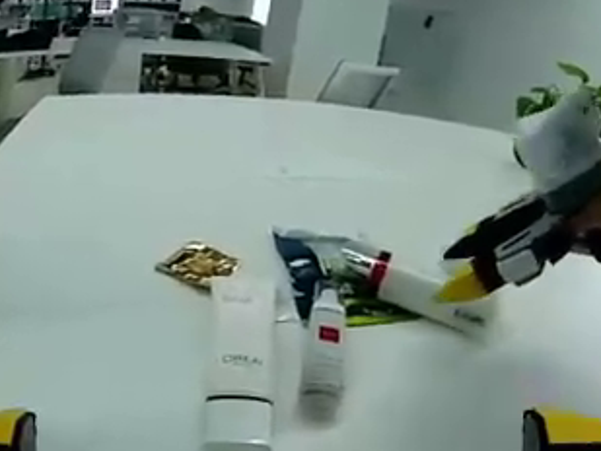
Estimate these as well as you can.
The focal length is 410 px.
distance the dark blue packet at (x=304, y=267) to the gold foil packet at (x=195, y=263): 10.8cm
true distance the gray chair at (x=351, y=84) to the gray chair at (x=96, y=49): 135.9cm
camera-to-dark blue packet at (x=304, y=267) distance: 41.2cm
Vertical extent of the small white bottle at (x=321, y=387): 3.0cm
